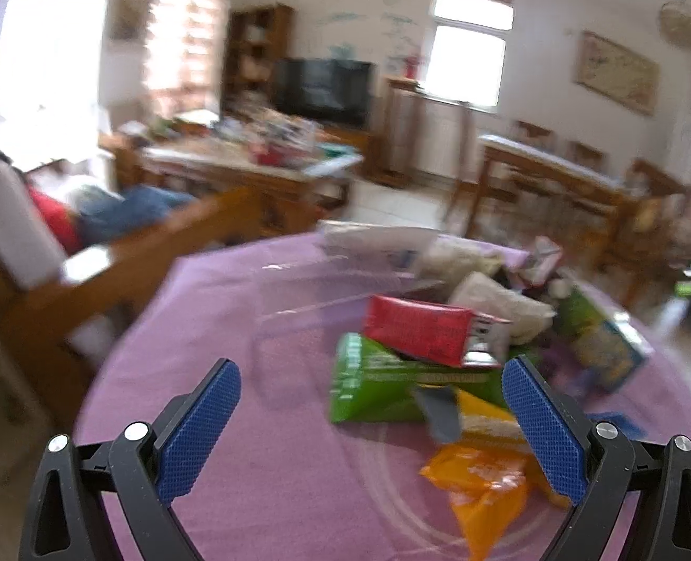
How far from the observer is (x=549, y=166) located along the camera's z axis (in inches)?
65.30

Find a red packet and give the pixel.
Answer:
(419,330)

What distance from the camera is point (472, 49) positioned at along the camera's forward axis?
2731 mm

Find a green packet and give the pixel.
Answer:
(377, 388)

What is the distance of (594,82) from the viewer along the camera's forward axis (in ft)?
7.39

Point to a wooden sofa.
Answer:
(119, 259)

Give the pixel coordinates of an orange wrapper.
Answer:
(482, 496)

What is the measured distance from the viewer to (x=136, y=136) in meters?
2.26

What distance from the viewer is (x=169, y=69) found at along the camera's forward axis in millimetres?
2860

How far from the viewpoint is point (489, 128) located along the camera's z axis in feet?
10.04

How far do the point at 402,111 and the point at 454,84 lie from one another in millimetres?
709

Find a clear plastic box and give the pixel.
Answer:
[324, 291]

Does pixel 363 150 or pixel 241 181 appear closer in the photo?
pixel 241 181

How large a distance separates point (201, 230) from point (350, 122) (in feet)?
10.22

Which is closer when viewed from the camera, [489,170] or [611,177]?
[489,170]

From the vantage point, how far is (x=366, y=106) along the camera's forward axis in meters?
3.26

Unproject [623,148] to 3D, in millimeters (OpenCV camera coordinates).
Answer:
(3075, -1475, 2391)

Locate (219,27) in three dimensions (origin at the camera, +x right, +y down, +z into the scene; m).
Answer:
(-1.785, -3.392, 3.159)

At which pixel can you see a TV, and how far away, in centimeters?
(324, 91), 337.7 centimeters

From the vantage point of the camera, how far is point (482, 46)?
2.67 metres

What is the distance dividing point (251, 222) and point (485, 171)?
1.58 m

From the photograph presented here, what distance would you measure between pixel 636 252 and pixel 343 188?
2019 mm

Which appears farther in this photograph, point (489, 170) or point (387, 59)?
point (387, 59)
